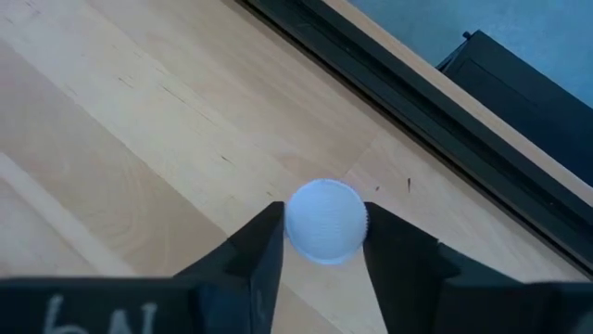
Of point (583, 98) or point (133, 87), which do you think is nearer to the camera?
point (133, 87)

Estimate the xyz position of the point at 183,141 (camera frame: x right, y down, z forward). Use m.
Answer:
(-0.061, -0.012, 0.162)

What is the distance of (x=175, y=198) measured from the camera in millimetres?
161

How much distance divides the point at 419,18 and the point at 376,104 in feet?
3.330

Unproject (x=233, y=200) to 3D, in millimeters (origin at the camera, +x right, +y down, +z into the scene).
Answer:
(-34, 19, 159)

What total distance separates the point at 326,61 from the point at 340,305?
5.00 inches

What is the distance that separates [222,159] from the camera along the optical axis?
0.527 feet

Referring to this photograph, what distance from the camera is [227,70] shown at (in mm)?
163

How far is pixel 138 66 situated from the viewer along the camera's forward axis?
0.166 meters

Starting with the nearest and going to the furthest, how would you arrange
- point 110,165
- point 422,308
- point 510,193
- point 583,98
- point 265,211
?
point 422,308
point 265,211
point 510,193
point 110,165
point 583,98

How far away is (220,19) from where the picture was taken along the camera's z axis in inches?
6.48

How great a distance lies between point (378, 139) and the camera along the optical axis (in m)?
0.156

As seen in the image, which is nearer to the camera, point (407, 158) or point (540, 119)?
point (407, 158)

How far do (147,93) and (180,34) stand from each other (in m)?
0.037

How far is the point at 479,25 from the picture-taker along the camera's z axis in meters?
0.979

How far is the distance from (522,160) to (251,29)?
148 mm

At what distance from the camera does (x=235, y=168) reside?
160 millimetres

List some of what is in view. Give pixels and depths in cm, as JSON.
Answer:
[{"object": "round ribbed cap", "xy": [324, 250], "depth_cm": 9.3}, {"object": "white-capped bottle", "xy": [324, 221], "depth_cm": 9.4}, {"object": "dark rail", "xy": [445, 103], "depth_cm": 13.7}]
